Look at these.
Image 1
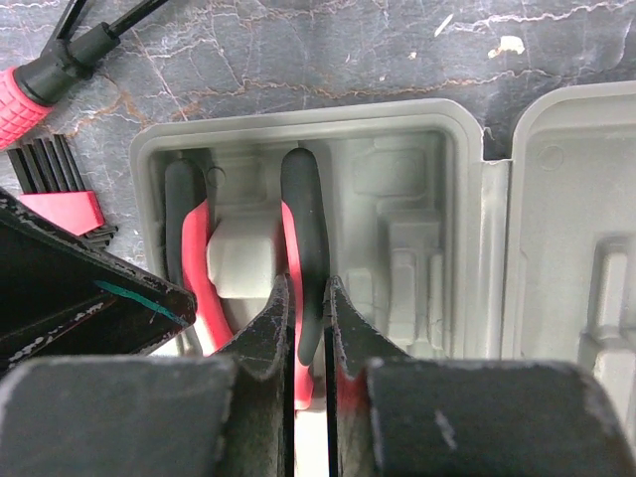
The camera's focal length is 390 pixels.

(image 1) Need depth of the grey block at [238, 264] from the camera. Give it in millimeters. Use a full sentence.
The range from the camera to the grey block at [238, 264] is 147 mm.
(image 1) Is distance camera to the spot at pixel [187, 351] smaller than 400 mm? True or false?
true
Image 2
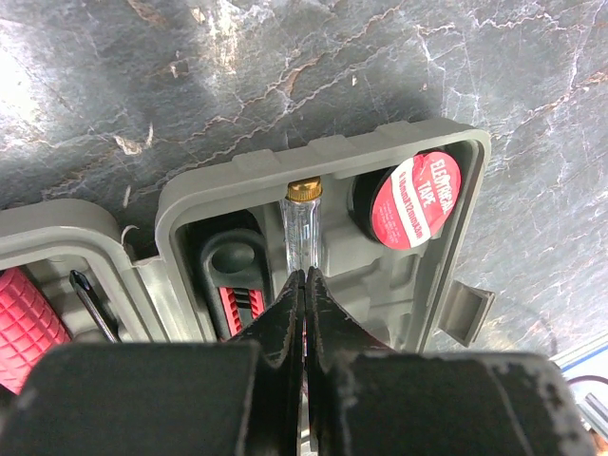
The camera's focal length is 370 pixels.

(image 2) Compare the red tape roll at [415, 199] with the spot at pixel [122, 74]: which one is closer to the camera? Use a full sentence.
Between the spot at pixel [122, 74] and the red tape roll at [415, 199], the nearer to the camera turns out to be the spot at pixel [122, 74].
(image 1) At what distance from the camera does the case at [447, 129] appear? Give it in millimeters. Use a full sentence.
Relative to the camera, the case at [447, 129] sits at a depth of 119 mm.
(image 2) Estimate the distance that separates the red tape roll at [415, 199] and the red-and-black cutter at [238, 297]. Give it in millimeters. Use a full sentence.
The vector from the red tape roll at [415, 199] to the red-and-black cutter at [238, 297] has a length of 76 mm.
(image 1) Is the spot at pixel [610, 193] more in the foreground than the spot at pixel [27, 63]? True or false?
true
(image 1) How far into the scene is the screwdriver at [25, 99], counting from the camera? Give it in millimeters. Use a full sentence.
Measured from the camera, the screwdriver at [25, 99] is 152 mm away.
